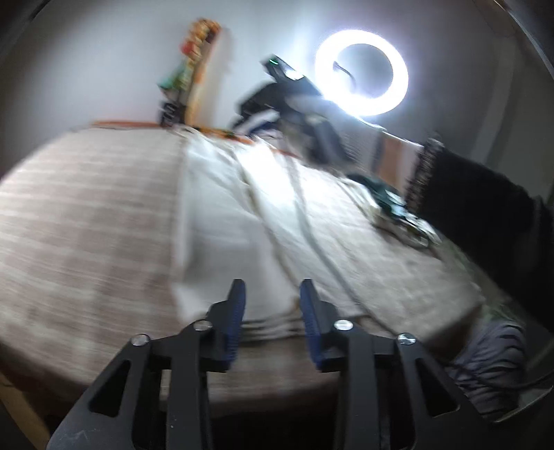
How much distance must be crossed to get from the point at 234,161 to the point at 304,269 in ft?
0.85

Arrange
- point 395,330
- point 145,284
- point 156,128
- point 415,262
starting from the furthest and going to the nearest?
point 156,128, point 415,262, point 395,330, point 145,284

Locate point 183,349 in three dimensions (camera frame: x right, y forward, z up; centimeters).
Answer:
(-3.3, 6.4, -4.3)

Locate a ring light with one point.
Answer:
[362,71]

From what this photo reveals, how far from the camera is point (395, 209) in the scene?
38.6 centimetres

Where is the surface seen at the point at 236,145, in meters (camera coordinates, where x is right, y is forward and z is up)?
(-0.092, 0.502, 0.213)

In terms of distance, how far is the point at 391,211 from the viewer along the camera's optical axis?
0.38 m

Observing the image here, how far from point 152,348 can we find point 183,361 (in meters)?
0.02

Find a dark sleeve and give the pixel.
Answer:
(478, 208)

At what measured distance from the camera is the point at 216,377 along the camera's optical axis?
0.11 m

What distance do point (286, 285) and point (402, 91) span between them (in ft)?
1.93

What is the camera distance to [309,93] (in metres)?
0.22

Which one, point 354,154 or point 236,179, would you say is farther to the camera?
point 236,179

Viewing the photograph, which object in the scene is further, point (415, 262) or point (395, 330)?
point (415, 262)

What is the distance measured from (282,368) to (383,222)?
36.4 centimetres

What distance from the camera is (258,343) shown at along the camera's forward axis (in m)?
0.14

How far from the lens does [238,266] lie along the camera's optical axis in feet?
0.63

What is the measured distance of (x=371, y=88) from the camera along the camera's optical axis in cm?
45.5

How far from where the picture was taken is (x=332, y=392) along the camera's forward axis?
12.5 cm
